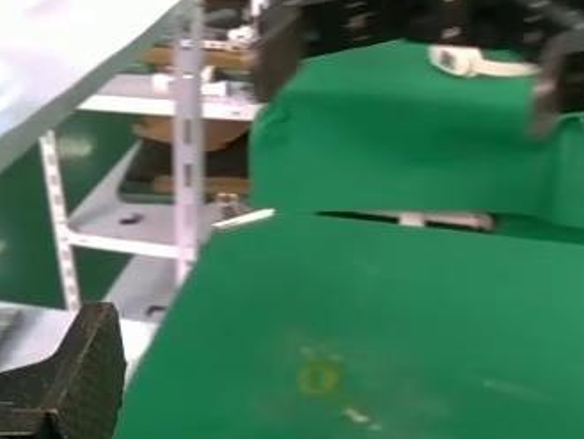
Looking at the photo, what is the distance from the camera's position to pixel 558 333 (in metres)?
0.745

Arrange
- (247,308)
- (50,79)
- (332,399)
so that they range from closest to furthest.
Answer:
(50,79), (332,399), (247,308)

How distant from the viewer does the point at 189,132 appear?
2.653ft

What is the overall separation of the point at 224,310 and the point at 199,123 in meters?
0.193

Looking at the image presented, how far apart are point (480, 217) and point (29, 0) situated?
0.982m

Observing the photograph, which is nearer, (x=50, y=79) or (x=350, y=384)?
(x=50, y=79)

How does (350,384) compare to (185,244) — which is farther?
(185,244)

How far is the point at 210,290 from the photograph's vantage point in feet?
2.601

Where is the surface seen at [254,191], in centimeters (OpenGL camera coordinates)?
(-6.9, 5.1, -147.5)

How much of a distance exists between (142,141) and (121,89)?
54.7 centimetres

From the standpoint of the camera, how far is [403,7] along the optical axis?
0.356 m

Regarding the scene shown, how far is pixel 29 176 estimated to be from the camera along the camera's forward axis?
8.567 feet

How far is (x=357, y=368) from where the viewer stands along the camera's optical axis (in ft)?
2.265

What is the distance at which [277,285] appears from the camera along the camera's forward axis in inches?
31.65

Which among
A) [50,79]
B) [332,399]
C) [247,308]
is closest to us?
[50,79]

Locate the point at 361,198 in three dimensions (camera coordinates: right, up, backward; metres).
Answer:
(0.130, 0.037, -1.452)

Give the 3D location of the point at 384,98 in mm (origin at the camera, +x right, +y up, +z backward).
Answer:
(163, 210, -1374)

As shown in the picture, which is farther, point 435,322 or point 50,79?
point 435,322

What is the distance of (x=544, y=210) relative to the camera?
4.638 ft

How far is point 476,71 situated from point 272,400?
94.5cm

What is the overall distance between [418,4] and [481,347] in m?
0.444

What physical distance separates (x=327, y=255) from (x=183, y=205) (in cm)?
16.7

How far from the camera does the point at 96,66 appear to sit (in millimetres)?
558
